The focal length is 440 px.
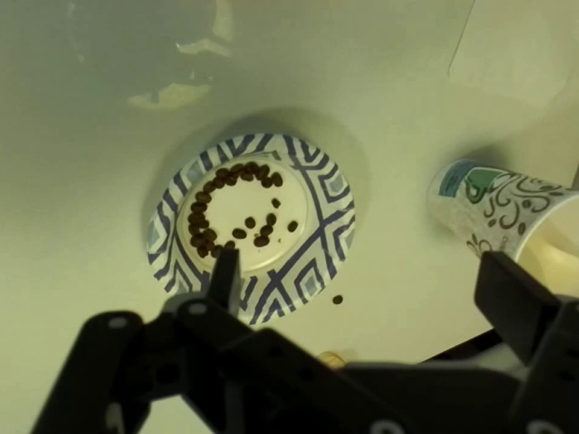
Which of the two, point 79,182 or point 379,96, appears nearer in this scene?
point 79,182

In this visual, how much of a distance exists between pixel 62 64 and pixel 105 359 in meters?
0.22

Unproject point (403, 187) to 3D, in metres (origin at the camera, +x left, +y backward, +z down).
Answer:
(-0.097, -0.382, -0.026)

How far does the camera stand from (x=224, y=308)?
122mm

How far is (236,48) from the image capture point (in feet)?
0.93

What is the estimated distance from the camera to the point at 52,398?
0.270 feet

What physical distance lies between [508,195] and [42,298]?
0.34 m

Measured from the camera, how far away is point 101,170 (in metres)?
0.29

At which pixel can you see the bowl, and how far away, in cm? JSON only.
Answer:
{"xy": [337, 187], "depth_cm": 31.9}

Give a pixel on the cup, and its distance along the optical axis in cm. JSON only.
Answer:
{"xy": [512, 207], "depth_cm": 31.0}

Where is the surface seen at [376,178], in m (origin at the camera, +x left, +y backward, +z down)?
(-0.071, -0.367, -0.032)

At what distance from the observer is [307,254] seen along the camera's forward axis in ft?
1.18

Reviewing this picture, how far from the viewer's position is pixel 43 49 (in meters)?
0.25

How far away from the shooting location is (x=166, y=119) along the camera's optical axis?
0.29 metres

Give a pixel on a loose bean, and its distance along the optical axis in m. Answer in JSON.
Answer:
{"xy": [338, 299], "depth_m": 0.414}

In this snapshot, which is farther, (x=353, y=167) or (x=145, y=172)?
(x=353, y=167)

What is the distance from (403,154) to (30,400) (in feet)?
1.19

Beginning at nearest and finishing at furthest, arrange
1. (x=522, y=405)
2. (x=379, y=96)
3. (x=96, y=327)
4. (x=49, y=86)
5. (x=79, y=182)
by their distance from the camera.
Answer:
(x=522, y=405)
(x=96, y=327)
(x=49, y=86)
(x=79, y=182)
(x=379, y=96)

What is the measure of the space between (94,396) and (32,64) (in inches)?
9.29

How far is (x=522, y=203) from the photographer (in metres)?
0.30
